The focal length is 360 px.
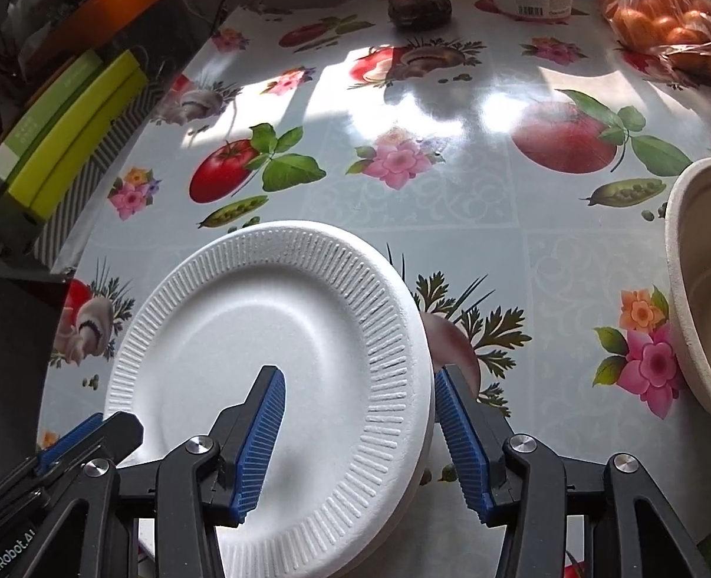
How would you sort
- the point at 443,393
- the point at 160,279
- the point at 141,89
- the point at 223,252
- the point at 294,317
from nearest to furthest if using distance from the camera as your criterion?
1. the point at 443,393
2. the point at 294,317
3. the point at 223,252
4. the point at 160,279
5. the point at 141,89

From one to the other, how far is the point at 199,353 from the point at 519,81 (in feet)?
0.891

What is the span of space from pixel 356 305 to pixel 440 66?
0.734 feet

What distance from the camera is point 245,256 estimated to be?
173mm

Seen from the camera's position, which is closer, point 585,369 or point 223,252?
point 585,369

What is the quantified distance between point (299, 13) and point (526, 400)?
0.558m

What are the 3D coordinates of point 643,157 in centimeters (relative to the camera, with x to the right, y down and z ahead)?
(17.1, -7.6, 15.4)

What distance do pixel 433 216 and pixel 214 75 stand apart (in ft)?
1.127

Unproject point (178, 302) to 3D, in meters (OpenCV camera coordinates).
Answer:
(-0.097, 0.008, 0.182)

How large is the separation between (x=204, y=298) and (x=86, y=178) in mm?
350

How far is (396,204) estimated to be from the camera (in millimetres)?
191

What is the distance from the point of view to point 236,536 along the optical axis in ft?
0.369

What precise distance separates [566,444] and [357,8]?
50.9 centimetres

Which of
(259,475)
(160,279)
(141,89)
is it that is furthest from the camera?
(141,89)

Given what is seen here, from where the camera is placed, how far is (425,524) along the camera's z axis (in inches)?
4.58

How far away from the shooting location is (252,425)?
0.089 metres

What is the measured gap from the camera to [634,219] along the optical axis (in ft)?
0.465

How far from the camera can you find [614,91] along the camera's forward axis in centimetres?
18.3

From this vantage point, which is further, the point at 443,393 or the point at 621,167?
the point at 621,167

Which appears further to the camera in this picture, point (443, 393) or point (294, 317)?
point (294, 317)

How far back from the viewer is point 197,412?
0.155m

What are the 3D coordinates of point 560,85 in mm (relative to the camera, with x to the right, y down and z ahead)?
(147, -145, 200)

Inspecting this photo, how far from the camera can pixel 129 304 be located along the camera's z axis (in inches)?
9.03
